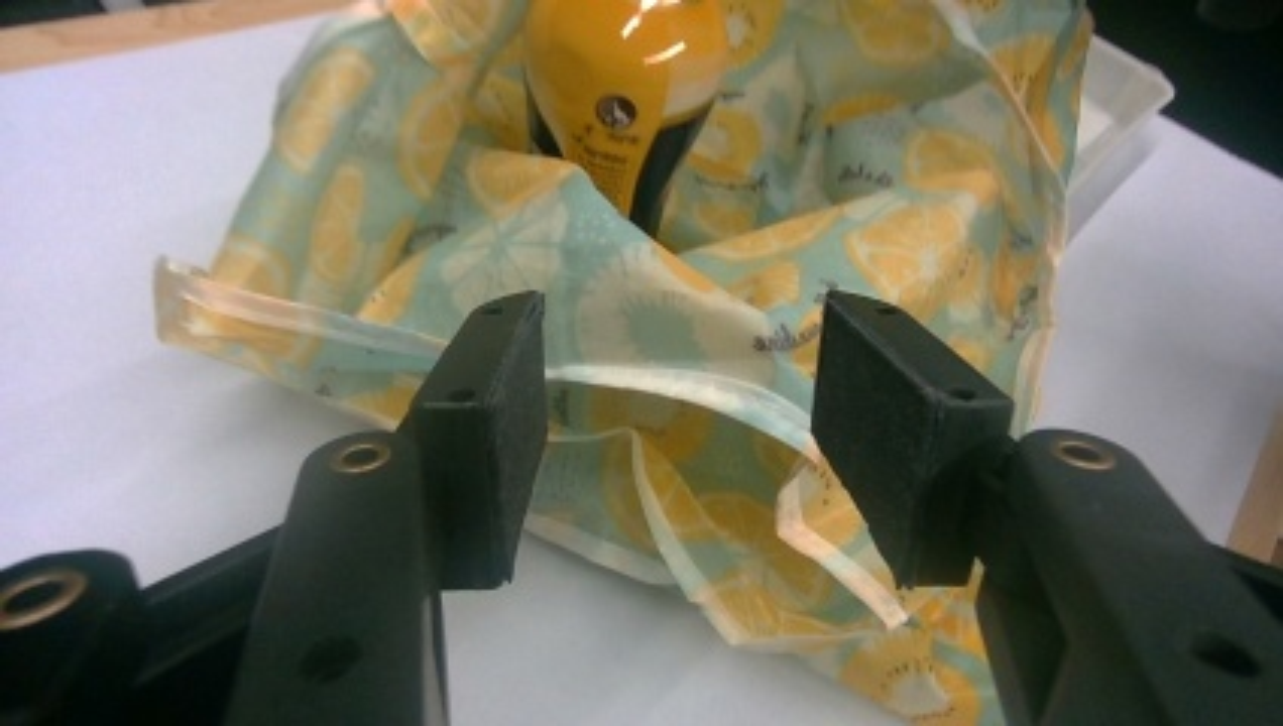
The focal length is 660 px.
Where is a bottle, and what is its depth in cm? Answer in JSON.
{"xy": [624, 55], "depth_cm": 17.4}
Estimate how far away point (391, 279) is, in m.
0.19
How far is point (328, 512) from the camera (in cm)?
6.7
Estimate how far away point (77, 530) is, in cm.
19.3
